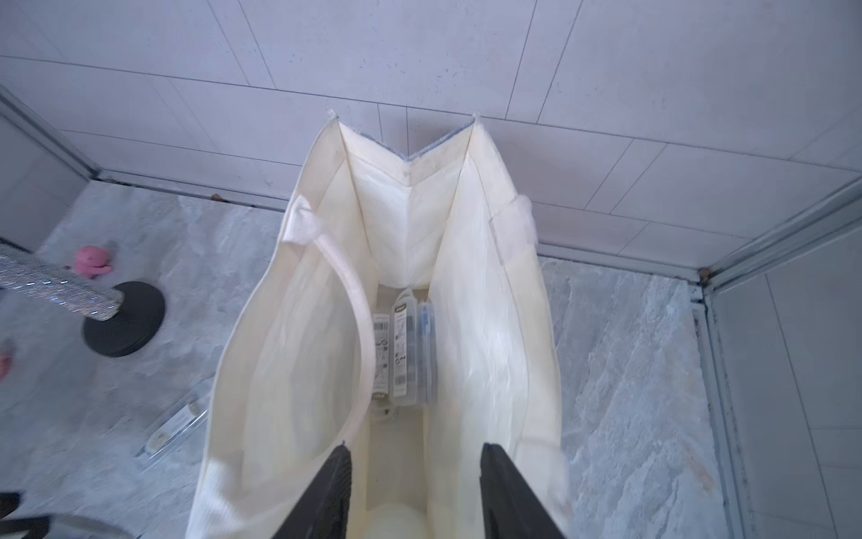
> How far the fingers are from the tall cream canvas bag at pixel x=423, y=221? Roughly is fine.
9 in
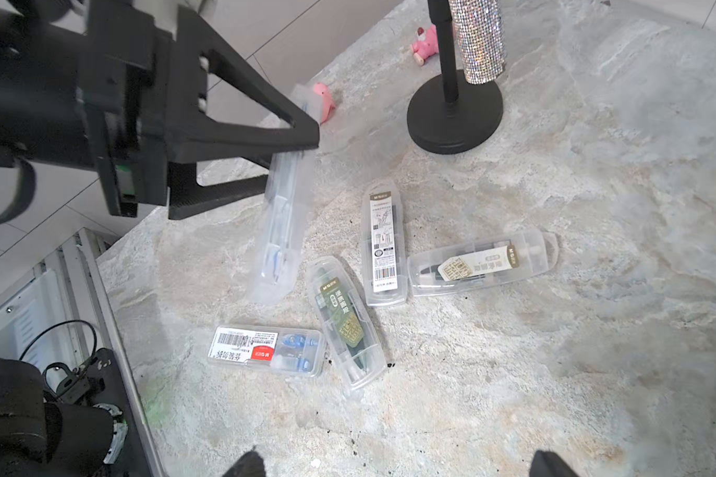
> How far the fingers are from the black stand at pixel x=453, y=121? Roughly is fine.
15 in
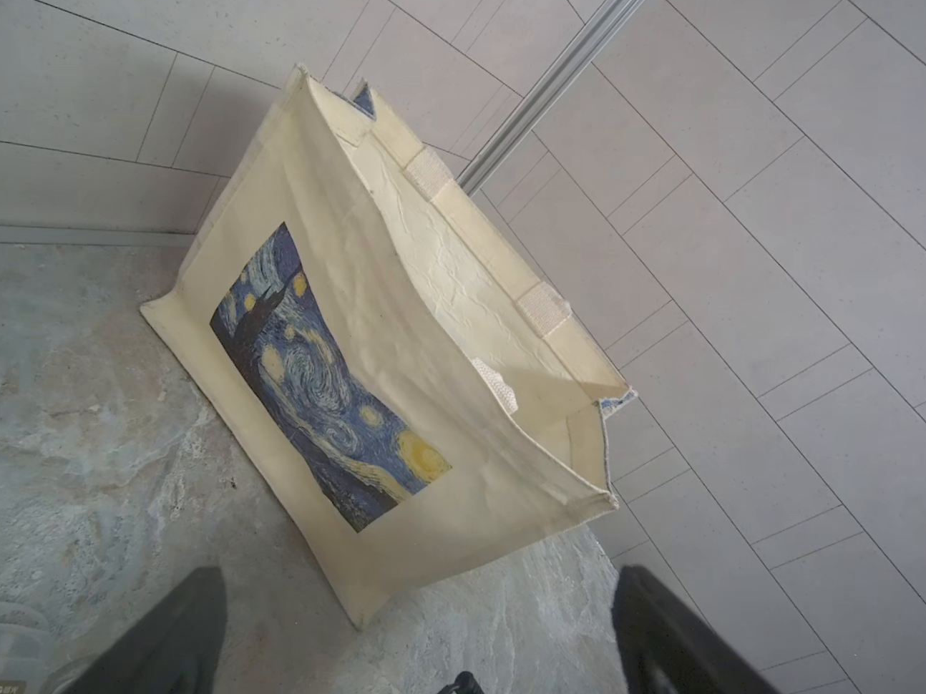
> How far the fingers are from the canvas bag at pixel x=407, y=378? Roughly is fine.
9 in
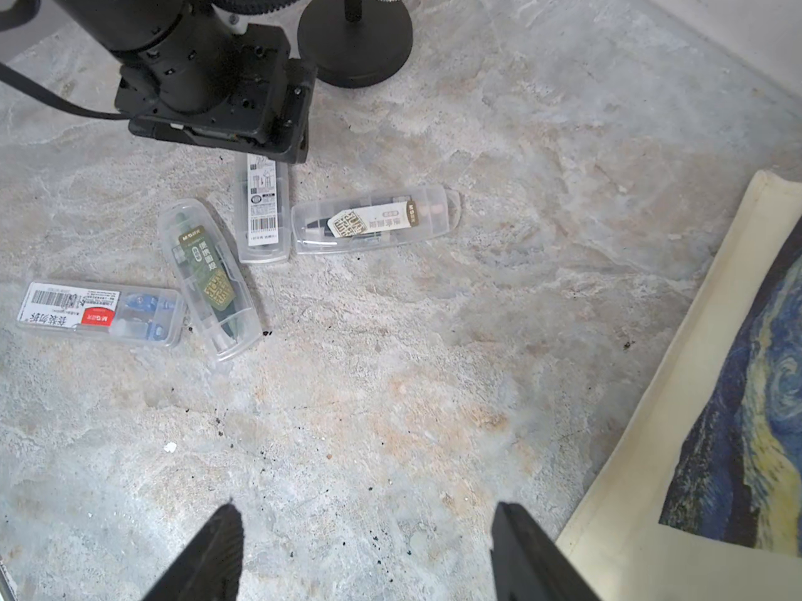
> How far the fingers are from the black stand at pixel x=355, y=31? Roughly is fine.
17 in
